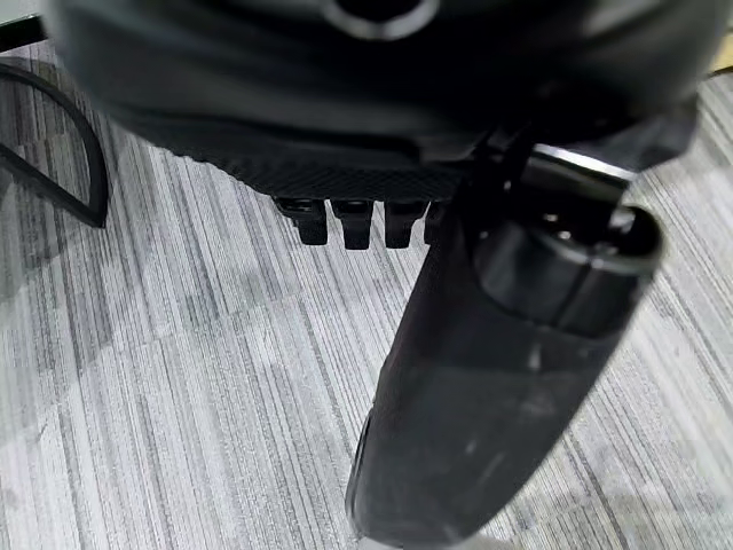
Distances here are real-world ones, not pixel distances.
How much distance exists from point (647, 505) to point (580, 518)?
115 millimetres

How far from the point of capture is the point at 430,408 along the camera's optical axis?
64 mm

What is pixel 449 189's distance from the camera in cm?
7.4

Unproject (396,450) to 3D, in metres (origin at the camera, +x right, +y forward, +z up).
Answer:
(0.003, 0.073, -0.034)

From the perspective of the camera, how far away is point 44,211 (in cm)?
64.2

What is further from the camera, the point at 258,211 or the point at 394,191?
the point at 258,211

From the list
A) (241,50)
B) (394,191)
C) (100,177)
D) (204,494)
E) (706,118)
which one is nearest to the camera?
(241,50)

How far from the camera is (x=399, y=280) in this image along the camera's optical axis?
639 mm

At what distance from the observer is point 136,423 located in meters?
0.547

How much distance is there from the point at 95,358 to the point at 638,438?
2.978ft

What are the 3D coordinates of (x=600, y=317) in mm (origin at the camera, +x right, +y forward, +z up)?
(30, 47, -4)

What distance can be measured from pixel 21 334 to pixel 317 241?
71.8 cm

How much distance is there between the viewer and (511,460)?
0.207 ft

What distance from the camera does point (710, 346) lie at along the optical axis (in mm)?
625

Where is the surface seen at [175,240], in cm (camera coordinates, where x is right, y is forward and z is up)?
(-38.3, 64.0, 9.0)

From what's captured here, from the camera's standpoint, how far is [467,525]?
7.7 centimetres

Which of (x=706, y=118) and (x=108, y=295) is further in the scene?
(x=706, y=118)

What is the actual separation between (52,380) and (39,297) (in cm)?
15.2

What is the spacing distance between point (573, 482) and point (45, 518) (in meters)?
0.805

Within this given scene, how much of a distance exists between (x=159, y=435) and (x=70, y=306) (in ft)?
0.916

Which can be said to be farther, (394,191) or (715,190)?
(715,190)

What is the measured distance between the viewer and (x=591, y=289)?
46 mm

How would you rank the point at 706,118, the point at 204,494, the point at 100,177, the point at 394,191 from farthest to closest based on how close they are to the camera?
1. the point at 706,118
2. the point at 100,177
3. the point at 204,494
4. the point at 394,191
